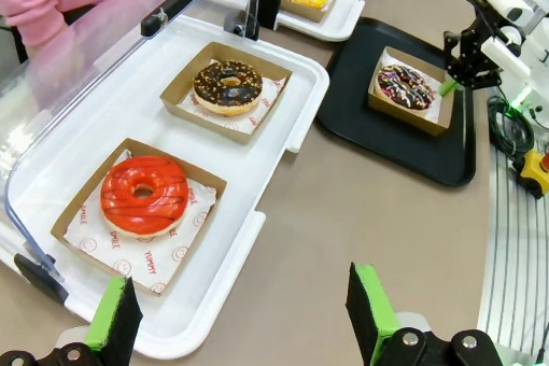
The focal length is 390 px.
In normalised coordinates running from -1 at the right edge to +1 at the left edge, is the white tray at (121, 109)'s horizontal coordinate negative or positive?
Positive
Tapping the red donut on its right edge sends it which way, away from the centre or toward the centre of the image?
Away from the centre
